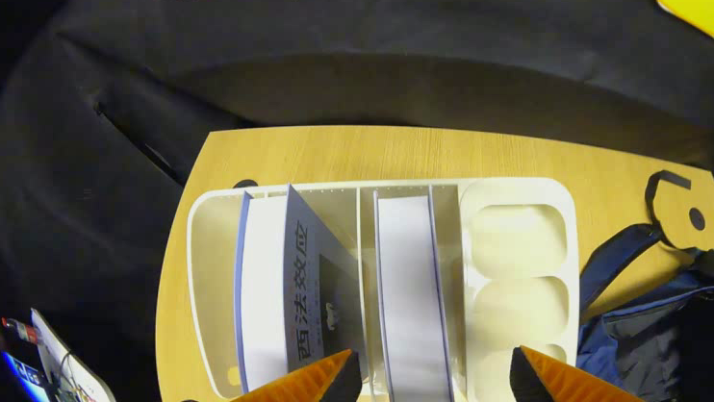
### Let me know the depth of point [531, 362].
Close to 10.2 cm.

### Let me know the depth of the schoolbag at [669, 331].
Close to 22.0 cm.

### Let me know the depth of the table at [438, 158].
Close to 44.7 cm.

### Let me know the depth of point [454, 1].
Close to 25.1 cm.

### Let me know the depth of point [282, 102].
Close to 46.5 cm.

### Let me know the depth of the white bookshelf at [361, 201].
Close to 26.0 cm.

